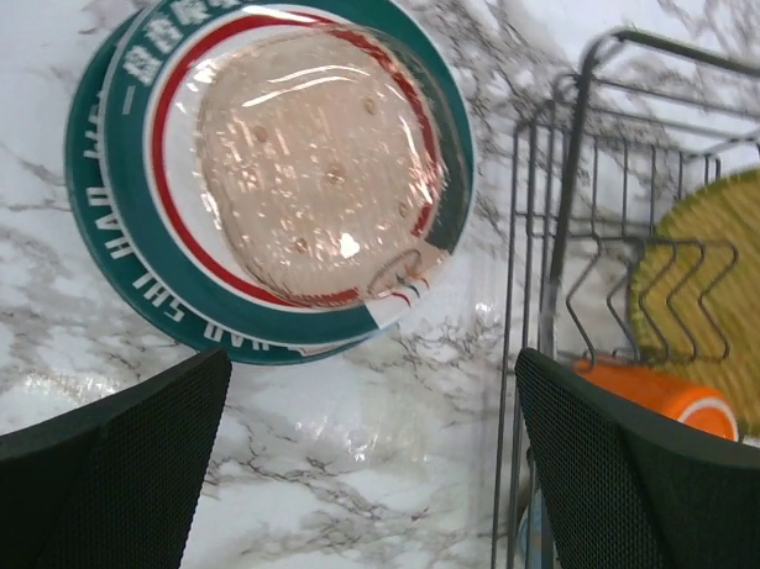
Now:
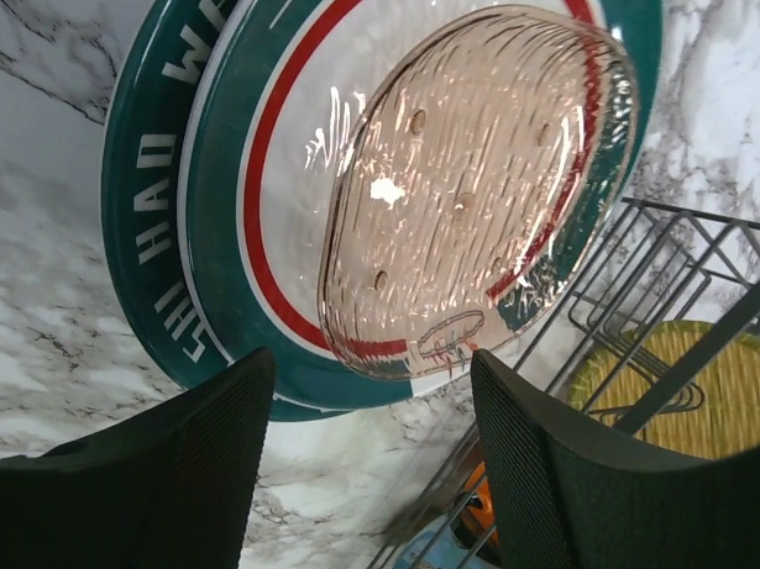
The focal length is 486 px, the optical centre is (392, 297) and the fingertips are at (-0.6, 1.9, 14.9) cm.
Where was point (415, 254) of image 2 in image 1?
[321, 219]
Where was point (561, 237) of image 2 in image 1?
[446, 165]
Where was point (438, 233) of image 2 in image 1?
[330, 200]
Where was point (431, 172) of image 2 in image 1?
[292, 161]
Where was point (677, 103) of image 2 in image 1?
[524, 44]
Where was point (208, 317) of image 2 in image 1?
[175, 292]
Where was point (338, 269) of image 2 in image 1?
[259, 242]
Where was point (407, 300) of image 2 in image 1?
[336, 255]
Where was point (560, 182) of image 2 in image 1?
[413, 132]
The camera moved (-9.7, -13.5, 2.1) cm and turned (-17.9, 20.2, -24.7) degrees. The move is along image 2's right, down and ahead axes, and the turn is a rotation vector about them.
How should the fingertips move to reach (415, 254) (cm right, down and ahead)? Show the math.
In image 1: (321, 219)
Lens distortion: small
Without the rotation = (321, 219) rotated by (17.9, -20.2, 24.7) degrees = (201, -40)
Shift in y = -40 - 254 = -294 px
Pixels from centre = -40 - 297 = -337 px
Depth = (focal length × move down - pixels from centre × move ahead) / shift = (486 × (-13.5) - (-337) × 2.1) / (-294) = (-6561 - (-707.7)) / (-294) = -5853.3 / (-294) = 19.9 cm
Right of the camera = (x - centre x) × depth / focal length = (415 - 392) × 19.9 / 486 = 0.9 cm
Down from the camera = (y - centre y) × depth / focal length = (254 - 297) × 19.9 / 486 = -1.8 cm
Offset = (right, down, depth) - fingertips = (0.9, -1.8, 19.9) - (-0.6, 1.9, 14.9) = (1.5, -3.7, 5.0) cm
Would the fingertips close on that exact spot? no
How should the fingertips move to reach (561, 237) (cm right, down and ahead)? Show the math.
In image 1: (446, 165)
Lens distortion: small
Without the rotation = (446, 165) rotated by (17.9, -20.2, 24.7) degrees = (367, -14)
Shift in y = -14 - 237 = -251 px
Pixels from centre = -14 - 297 = -311 px
Depth = (focal length × move down - pixels from centre × move ahead) / shift = (486 × (-13.5) - (-311) × 2.1) / (-251) = (-6561 - (-653.1)) / (-251) = -5907.9 / (-251) = 23.5 cm
Right of the camera = (x - centre x) × depth / focal length = (561 - 392) × 23.5 / 486 = 8.2 cm
Down from the camera = (y - centre y) × depth / focal length = (237 - 297) × 23.5 / 486 = -2.9 cm
Offset = (right, down, depth) - fingertips = (8.2, -2.9, 23.5) - (-0.6, 1.9, 14.9) = (8.8, -4.8, 8.6) cm
Would the fingertips close on that exact spot? no
